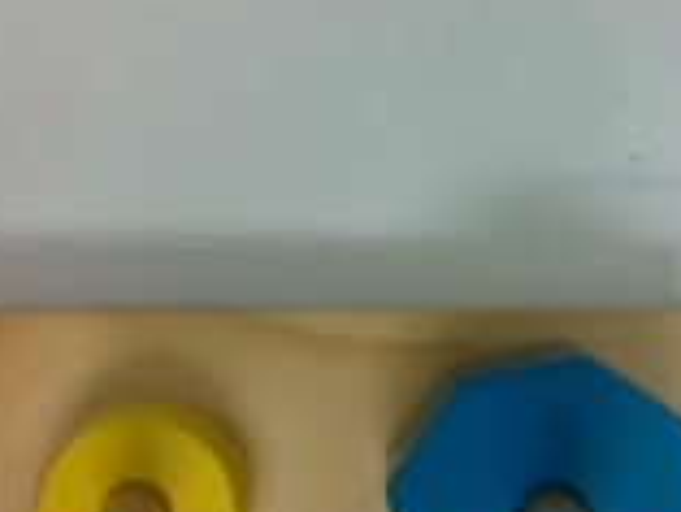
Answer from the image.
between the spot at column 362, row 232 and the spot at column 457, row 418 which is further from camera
the spot at column 362, row 232

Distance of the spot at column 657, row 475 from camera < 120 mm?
no

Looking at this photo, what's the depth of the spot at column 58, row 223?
338 mm

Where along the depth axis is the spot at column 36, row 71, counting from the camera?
336 mm

